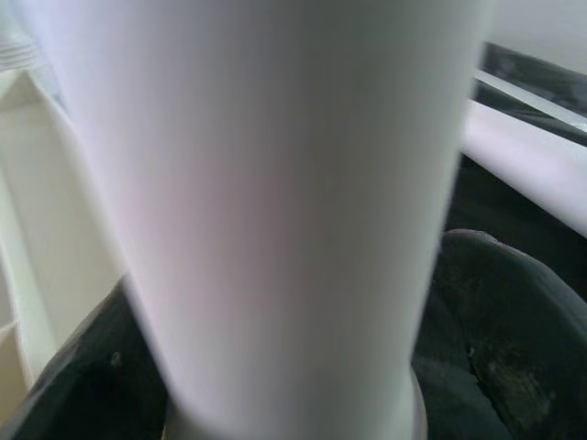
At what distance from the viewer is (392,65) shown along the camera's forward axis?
0.156 ft

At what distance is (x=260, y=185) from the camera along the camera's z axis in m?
0.043

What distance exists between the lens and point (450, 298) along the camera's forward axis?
0.266 ft

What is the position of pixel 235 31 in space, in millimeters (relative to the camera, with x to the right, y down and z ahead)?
(-6, -19, 38)

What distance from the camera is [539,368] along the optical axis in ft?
0.201

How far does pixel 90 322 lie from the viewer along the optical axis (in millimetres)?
74

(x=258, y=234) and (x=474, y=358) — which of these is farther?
(x=474, y=358)

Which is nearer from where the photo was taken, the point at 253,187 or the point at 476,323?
the point at 253,187

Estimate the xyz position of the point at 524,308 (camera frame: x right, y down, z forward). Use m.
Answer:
(0.041, 0.016, 0.066)

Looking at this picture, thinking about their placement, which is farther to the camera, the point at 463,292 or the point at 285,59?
the point at 463,292

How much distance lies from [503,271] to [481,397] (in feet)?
0.079

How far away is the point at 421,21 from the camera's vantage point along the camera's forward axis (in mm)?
79

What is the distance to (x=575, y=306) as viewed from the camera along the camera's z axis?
6.2 cm

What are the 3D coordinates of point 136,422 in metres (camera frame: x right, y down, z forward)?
(-0.027, 0.035, 0.063)

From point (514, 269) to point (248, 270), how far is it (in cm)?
5.2

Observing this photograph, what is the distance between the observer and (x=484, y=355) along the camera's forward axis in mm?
70

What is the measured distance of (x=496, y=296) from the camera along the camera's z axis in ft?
0.234

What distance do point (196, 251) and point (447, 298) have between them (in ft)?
0.187
